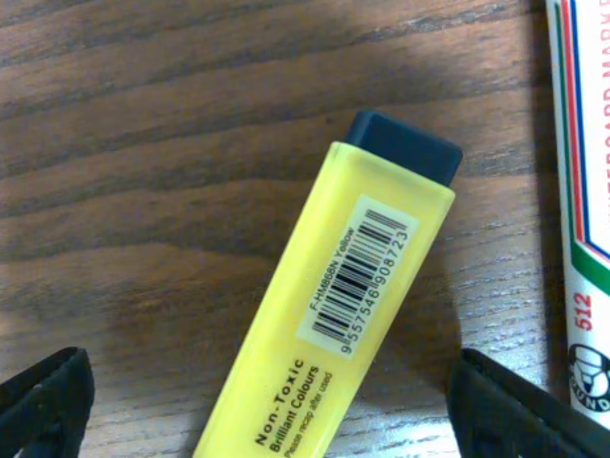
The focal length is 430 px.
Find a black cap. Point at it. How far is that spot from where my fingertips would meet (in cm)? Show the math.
Where the fingertips would meet: at (262, 372), depth ≈ 9.5 cm
Black cap: at (417, 151), depth ≈ 8.0 cm
Forward = object depth - fingertip depth = 8.0 - 9.5 = -1.5 cm
Right of the fingertips ≈ 2.9 cm
Down from the fingertips ≈ -4.6 cm
Total distance = √(forward² + right² + down²) = √((-1.5)² + 2.9² + (-4.6)²) = 5.6 cm
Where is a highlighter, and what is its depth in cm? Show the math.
Pixel: (383, 197)
Edges: (273, 278), (388, 329)
Span in pixels = √((388 - 273)² + (329 - 278)²) = 126 px
Real span ≈ 2.4 cm
Distance = focal length · real span / span in pixels = 430 · 2.4 / 126 = 8.2 cm
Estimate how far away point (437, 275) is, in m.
0.095
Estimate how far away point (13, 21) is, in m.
0.097
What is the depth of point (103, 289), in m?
0.103
